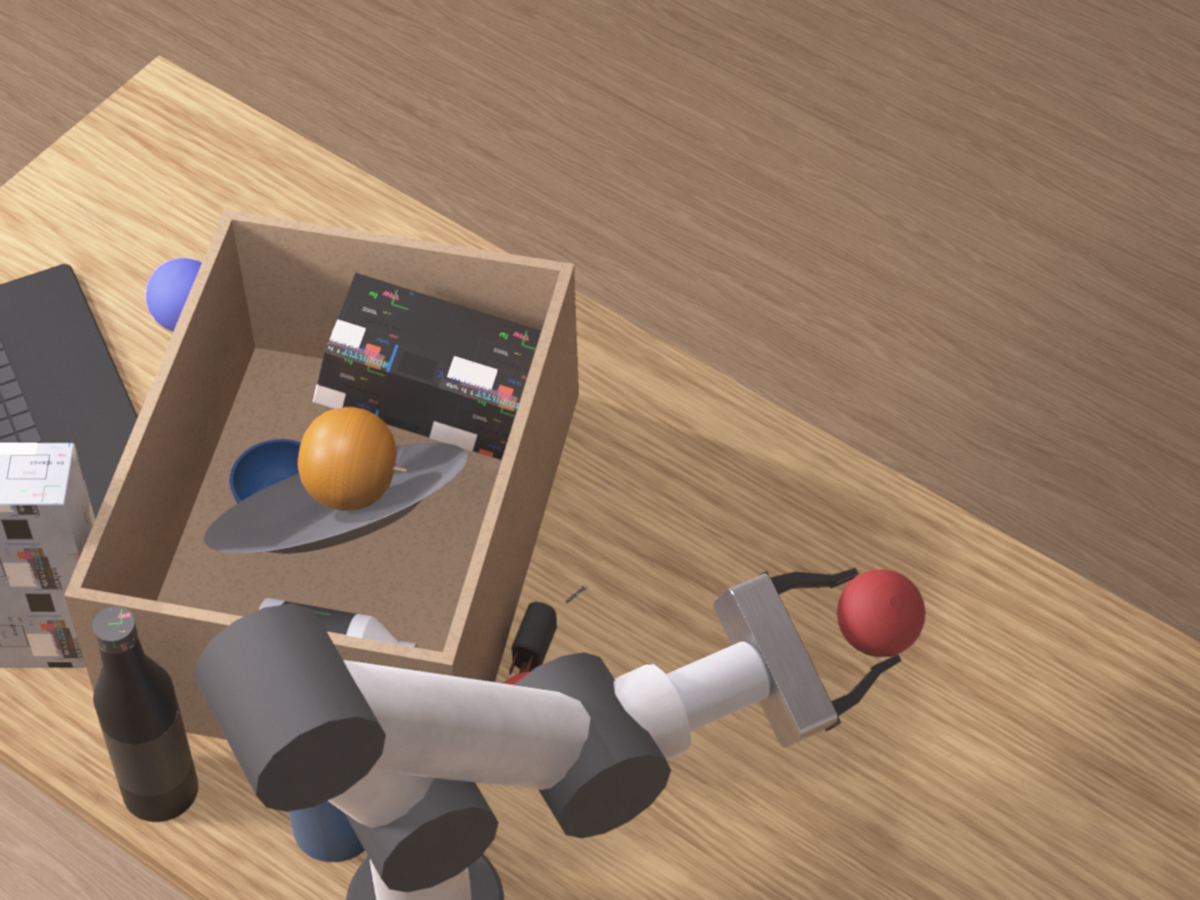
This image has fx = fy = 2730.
<question>Please report the distance between the lens and the box at <427, 365>. Measure in m.</question>
<answer>2.20</answer>
<question>Could you estimate how far the plate at <320, 525> is from the camera in m?</question>
<answer>2.18</answer>
<question>What's the depth of the plug at <533, 637> in this frame in m?</question>
<answer>2.17</answer>
<question>Say the depth of the bottle at <141, 723>. Measure in m.</question>
<answer>2.01</answer>
<question>the depth at the spot at <246, 242> in m?</question>
<answer>2.30</answer>
<question>How far from the camera would you say the spot at <539, 322> is in m?</question>
<answer>2.29</answer>
